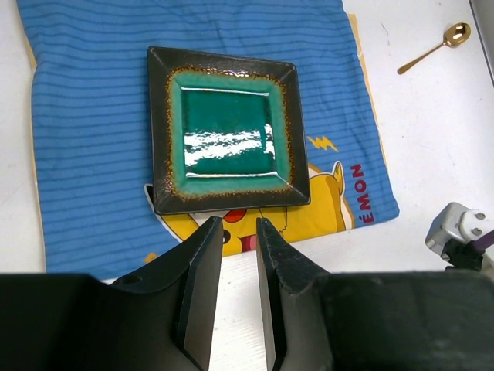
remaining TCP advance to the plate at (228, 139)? 22.1 cm.
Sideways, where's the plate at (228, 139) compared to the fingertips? 2.1 cm left.
